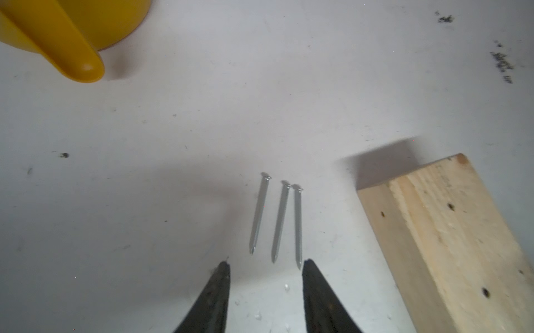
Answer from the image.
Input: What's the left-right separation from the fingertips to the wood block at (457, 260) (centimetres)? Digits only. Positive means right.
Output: 12.8
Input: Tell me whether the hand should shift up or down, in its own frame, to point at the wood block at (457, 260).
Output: down
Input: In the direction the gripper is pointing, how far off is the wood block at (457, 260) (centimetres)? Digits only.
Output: 2.2
